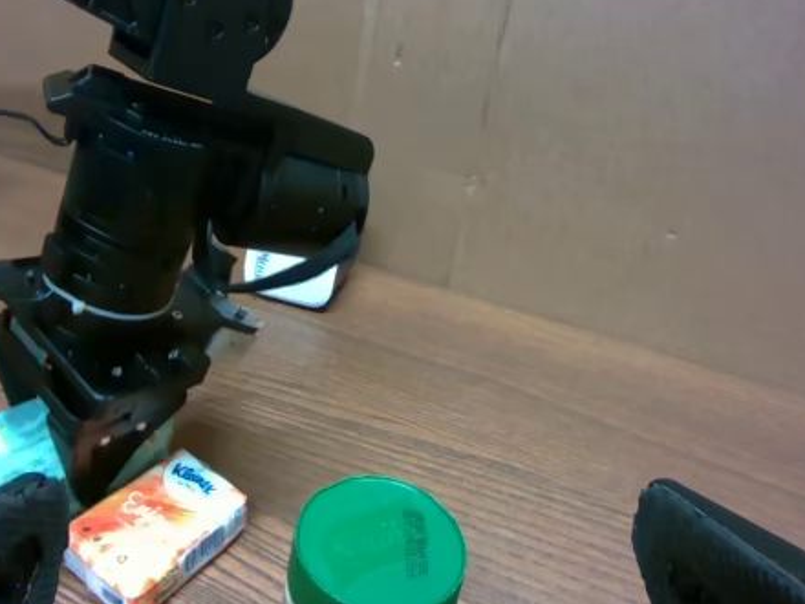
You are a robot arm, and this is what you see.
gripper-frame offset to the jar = Right: 0.8 cm, down: 10.6 cm, forward: 8.3 cm.
